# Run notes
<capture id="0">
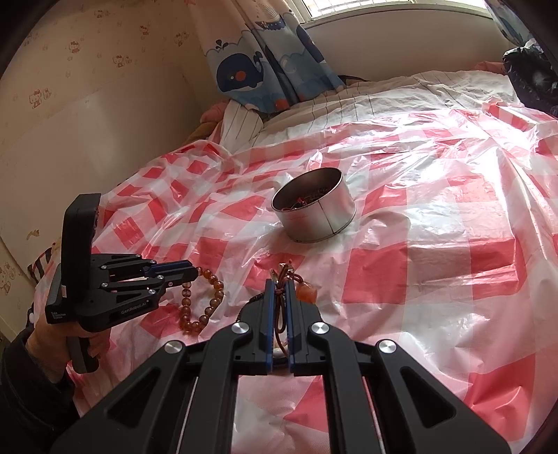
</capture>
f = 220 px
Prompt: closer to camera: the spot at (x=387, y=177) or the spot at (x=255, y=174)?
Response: spot at (x=387, y=177)

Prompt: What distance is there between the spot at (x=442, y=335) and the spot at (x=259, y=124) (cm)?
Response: 91.4

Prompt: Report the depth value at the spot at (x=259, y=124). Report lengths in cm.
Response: 82.0

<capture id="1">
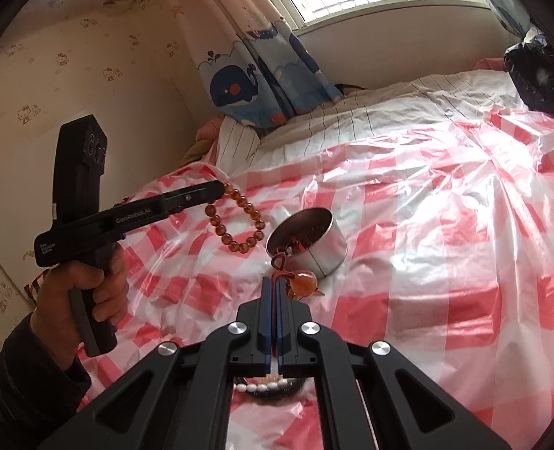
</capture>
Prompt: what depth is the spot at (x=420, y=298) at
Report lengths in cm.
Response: 16.0

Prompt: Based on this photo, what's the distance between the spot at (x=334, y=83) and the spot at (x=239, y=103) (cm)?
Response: 45.1

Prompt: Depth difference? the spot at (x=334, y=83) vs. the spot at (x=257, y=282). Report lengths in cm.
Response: 57.1

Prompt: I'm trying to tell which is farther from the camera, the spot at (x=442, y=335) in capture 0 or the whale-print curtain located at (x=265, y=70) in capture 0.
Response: whale-print curtain located at (x=265, y=70) in capture 0

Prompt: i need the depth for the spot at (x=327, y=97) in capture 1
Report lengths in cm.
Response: 84.1

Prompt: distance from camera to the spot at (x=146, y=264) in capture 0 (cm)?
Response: 21.6

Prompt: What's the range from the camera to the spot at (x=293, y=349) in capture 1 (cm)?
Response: 7.1

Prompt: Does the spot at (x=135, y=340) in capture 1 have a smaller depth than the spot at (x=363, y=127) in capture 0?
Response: Yes.

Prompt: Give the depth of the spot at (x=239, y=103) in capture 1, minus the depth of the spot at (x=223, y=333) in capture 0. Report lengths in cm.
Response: 84.0

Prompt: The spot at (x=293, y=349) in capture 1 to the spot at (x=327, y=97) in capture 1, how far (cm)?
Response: 99.9

